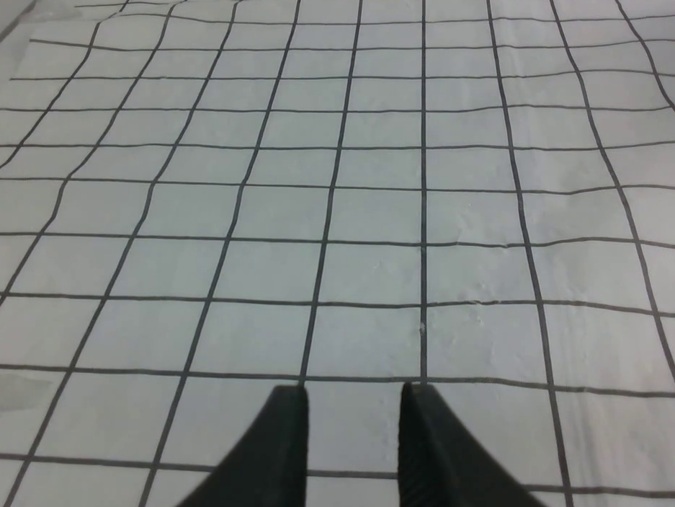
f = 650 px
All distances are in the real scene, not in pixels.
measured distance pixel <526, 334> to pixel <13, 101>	14.0 inches.
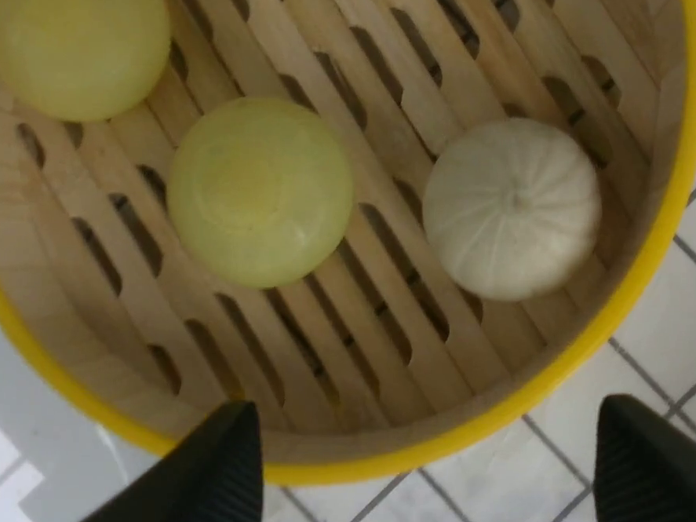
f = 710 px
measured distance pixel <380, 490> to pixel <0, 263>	6.0 inches.
